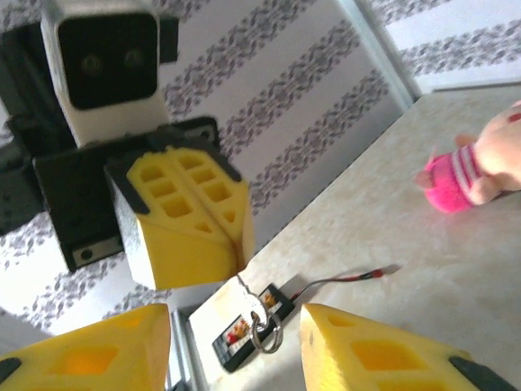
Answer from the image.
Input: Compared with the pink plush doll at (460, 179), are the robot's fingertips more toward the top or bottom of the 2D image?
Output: bottom
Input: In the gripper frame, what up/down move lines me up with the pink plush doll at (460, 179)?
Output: down: 107 mm
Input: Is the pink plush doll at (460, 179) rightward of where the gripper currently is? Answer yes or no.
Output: yes
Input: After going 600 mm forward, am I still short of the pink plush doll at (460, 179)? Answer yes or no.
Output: no
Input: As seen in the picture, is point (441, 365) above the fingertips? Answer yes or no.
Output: no
